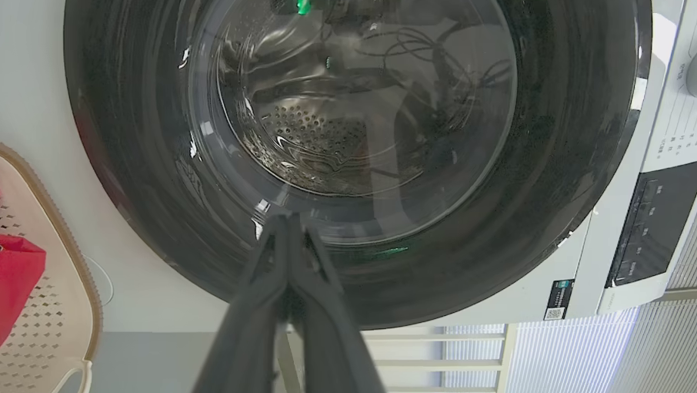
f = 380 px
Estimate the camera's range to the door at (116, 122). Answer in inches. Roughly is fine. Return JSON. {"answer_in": 12}
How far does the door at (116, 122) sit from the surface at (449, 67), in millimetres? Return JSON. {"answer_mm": 294}
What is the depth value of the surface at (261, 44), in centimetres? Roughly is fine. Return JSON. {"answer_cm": 32}
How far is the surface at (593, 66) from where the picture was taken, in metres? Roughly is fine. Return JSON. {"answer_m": 0.29}
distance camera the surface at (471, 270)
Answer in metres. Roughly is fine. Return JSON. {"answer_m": 0.38}
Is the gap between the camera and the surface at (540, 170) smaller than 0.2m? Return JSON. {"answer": false}
